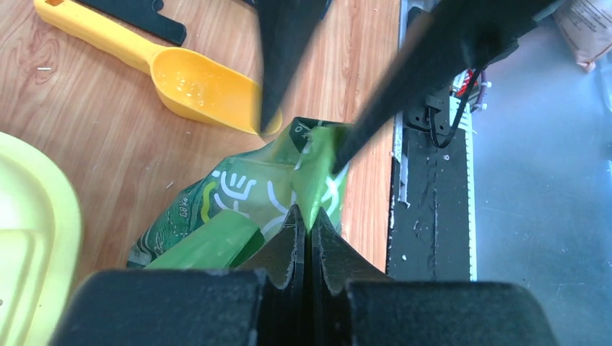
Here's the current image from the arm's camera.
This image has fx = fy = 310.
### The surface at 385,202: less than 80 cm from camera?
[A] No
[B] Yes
[B] Yes

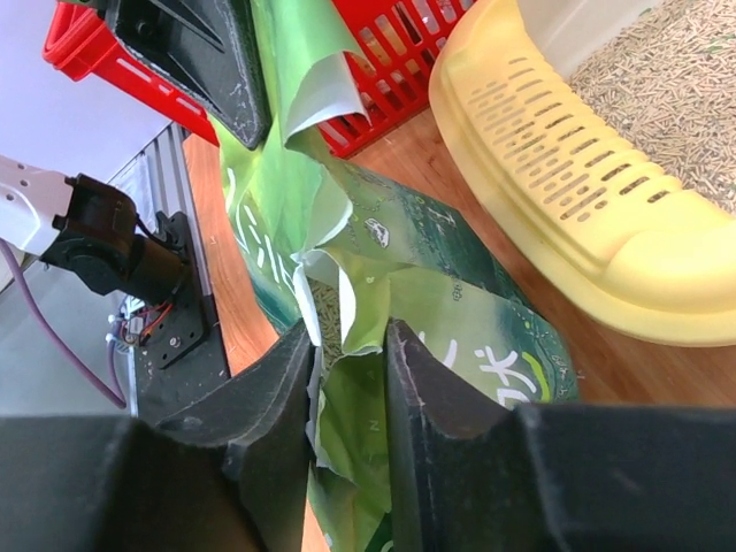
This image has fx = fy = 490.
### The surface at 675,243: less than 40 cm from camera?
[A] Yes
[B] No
[A] Yes

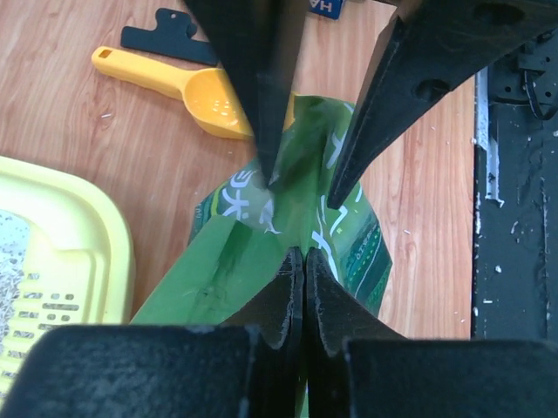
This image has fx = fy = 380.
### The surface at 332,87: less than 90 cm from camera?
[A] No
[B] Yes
[B] Yes

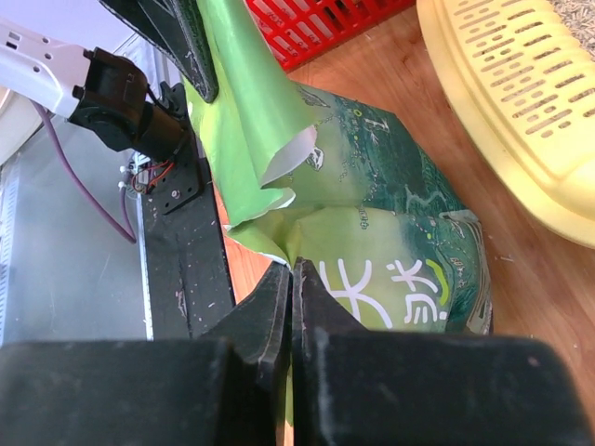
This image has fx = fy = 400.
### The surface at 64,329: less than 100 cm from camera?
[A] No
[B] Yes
[B] Yes

